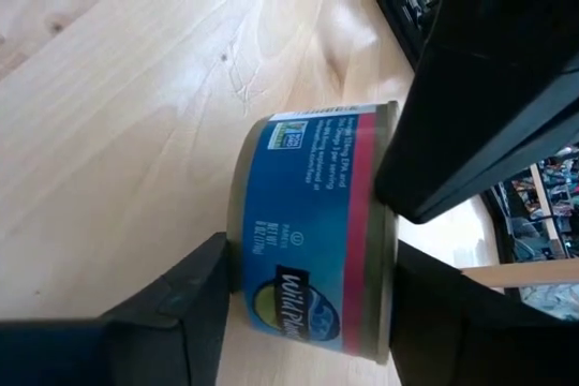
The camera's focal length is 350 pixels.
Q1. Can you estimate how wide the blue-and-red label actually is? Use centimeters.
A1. 3.1 cm.

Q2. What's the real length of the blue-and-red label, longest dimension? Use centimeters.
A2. 6.4 cm.

